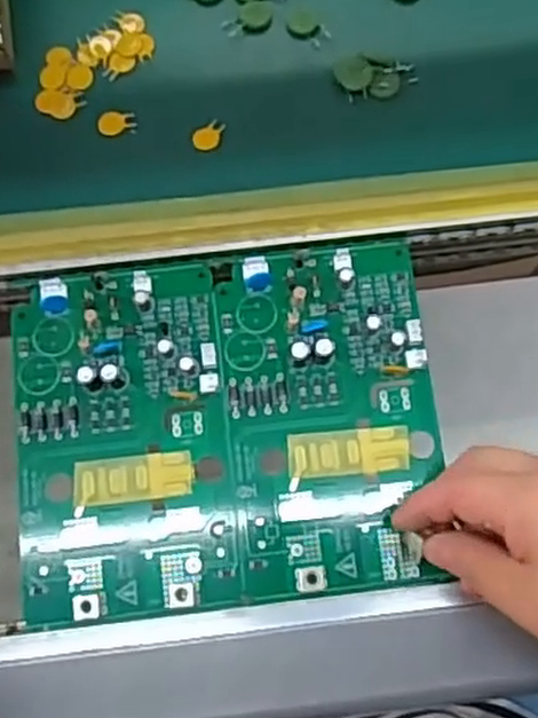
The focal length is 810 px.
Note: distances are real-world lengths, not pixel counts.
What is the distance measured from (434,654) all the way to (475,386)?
6.54 inches

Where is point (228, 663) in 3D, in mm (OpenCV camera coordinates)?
(-17, 130, 354)

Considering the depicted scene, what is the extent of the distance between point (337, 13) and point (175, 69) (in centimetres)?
8.9

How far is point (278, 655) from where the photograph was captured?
0.354 meters

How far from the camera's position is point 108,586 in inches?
14.30

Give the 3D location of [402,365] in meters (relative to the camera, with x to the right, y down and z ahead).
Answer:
(0.063, 0.003, 0.382)

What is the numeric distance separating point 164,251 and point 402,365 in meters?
0.127

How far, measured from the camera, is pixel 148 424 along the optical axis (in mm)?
380

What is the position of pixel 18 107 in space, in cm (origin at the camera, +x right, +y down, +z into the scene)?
(-12.5, -12.6, 40.0)

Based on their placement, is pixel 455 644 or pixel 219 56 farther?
pixel 219 56

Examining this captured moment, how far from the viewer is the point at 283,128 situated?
1.314 ft

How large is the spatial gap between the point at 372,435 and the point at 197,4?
0.242 meters

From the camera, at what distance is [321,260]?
0.394 metres

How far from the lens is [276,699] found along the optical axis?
0.358 meters

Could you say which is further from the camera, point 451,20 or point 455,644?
point 451,20

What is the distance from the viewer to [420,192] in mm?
399

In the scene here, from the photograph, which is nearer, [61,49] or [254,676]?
[254,676]

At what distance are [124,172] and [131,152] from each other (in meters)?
0.012

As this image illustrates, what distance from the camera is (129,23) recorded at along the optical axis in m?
0.417

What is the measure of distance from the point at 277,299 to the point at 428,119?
0.120 m

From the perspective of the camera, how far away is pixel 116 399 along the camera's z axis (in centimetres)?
38.1
